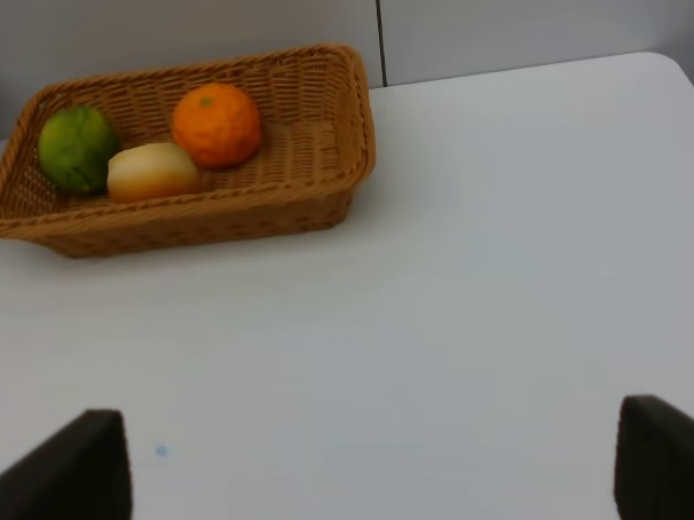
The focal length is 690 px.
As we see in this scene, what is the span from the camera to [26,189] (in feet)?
1.83

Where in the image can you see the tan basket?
(315, 178)

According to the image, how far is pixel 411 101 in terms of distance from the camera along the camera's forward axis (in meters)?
0.66

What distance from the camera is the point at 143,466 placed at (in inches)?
16.62

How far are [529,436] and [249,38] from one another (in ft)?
1.39

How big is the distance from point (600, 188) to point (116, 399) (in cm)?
38.9

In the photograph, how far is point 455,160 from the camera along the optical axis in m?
0.59

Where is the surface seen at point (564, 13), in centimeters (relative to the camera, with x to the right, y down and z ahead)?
(19.6, -22.2, 62.9)

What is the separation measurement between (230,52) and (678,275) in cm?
42.1

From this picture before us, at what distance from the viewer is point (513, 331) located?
0.46m

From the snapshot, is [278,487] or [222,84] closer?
[278,487]

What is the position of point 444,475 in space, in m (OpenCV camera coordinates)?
(0.055, 0.122, 0.391)

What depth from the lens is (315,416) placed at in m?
0.43

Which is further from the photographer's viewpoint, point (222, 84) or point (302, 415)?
point (222, 84)

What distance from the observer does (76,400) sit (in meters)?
0.46

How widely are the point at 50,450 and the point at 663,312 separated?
0.43 meters

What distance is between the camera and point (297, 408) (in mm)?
436

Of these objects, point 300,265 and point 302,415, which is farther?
point 300,265
